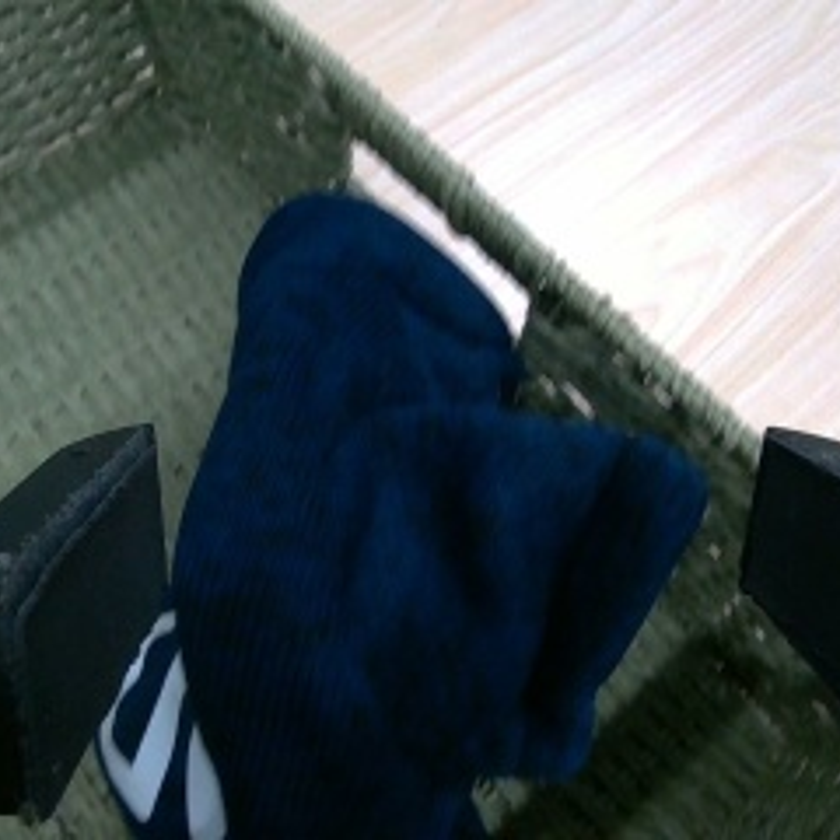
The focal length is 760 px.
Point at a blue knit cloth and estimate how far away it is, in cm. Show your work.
Pixel: (432, 540)
Endpoints: (191, 500), (630, 634)
Size in pixels = √((630 - 191)² + (634 - 500)²) = 459 px
Physical size ≈ 8.5 cm
Distance from the camera = focal length · physical size / size in pixels = 760 · 8.5 / 459 = 14.1 cm
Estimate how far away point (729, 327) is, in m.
0.32
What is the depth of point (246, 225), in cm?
32.9
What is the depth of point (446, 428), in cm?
14.5
